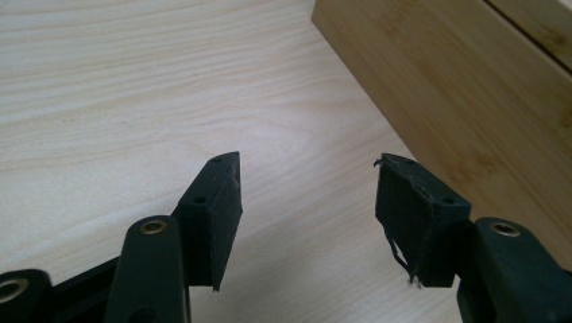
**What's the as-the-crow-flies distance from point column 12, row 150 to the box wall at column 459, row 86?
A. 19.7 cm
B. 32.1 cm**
A

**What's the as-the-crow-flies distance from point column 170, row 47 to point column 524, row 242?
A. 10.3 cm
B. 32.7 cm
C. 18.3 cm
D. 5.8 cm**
C

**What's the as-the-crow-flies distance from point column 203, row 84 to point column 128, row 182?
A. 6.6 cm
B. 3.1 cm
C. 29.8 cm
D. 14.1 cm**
A

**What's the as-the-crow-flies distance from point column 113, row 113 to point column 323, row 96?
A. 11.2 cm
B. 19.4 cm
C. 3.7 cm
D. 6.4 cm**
A

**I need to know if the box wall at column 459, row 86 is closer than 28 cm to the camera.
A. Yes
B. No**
A

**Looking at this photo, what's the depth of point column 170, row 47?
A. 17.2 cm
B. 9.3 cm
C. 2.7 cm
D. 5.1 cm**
A

